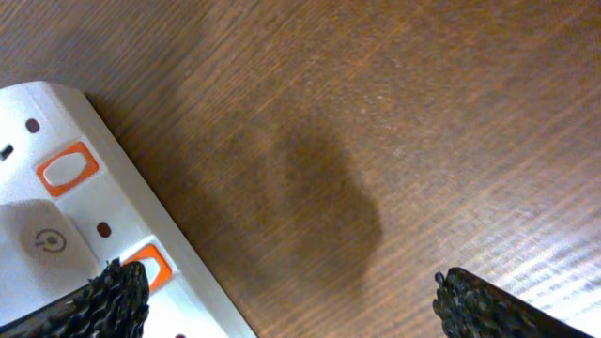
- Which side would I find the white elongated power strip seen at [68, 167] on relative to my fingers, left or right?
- left
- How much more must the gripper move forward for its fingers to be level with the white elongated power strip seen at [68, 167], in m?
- 0.043 metres
